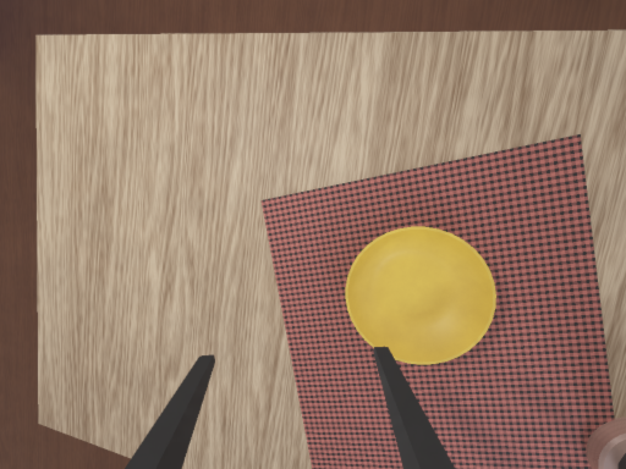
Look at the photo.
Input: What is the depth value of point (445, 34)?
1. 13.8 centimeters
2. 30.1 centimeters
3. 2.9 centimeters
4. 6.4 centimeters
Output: 2.
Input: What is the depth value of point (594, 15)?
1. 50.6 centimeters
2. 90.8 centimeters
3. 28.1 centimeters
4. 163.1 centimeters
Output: 2.
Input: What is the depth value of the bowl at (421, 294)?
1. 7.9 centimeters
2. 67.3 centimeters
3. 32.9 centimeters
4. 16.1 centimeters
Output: 3.
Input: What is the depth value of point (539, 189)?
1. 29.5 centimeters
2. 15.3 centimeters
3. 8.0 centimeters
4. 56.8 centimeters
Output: 1.
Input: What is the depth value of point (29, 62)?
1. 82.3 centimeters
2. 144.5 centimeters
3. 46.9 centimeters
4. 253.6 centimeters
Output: 2.
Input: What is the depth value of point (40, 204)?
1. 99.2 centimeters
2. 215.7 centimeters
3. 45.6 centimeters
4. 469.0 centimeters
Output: 3.
